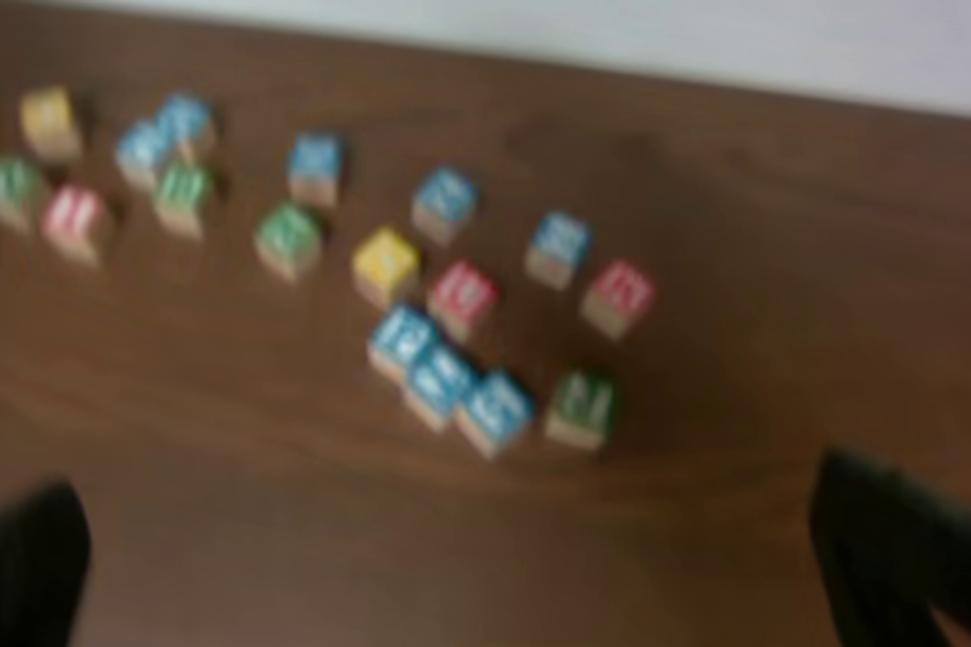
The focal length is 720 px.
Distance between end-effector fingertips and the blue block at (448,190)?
0.38 m
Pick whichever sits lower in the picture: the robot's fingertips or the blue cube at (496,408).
The robot's fingertips
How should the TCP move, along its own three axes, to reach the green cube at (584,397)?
Right 0.09 m, down 0.17 m and forward 0.26 m
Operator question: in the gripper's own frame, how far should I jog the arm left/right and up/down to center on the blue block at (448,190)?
Right 0.01 m and down 0.08 m
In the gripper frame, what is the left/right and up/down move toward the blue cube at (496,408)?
Right 0.04 m and down 0.17 m
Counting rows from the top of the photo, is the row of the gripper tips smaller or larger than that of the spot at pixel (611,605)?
Smaller
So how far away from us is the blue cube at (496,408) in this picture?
0.40 m
